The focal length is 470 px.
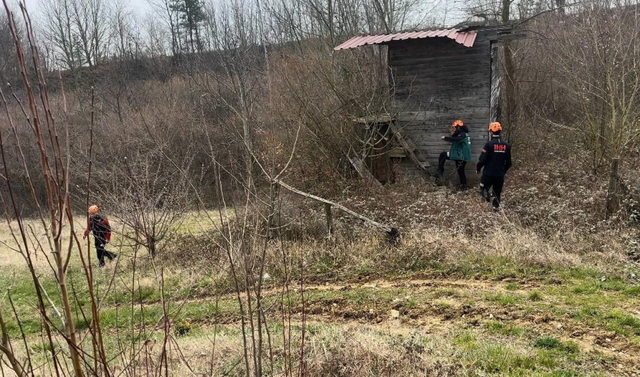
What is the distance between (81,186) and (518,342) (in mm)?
19802

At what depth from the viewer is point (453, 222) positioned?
9.49m

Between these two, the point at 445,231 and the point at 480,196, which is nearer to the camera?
the point at 445,231

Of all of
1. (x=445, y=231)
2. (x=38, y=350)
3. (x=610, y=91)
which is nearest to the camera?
(x=38, y=350)

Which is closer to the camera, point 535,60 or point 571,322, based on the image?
point 571,322

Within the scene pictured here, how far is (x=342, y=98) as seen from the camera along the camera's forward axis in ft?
46.4

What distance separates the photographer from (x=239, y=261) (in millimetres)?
2705

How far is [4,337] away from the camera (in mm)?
1786

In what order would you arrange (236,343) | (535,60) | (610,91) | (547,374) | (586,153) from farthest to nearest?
(535,60), (586,153), (610,91), (236,343), (547,374)

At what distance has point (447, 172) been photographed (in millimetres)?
13828

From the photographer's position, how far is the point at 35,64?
1.69m

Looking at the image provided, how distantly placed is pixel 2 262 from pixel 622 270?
51.0ft

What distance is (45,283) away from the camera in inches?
409

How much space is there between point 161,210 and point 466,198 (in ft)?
24.4

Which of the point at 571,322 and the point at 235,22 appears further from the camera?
the point at 235,22

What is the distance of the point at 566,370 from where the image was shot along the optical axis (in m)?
4.59

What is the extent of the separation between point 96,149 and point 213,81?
6979 millimetres

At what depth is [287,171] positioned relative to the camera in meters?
15.8

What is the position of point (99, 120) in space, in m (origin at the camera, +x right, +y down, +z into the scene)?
(-12.72, -3.94, 26.95)

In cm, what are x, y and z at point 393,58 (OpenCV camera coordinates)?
(218, -386, 1389)

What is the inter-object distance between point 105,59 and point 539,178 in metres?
35.5

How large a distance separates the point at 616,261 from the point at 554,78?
1512 centimetres

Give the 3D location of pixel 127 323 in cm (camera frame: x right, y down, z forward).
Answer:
(-327, 229, 793)
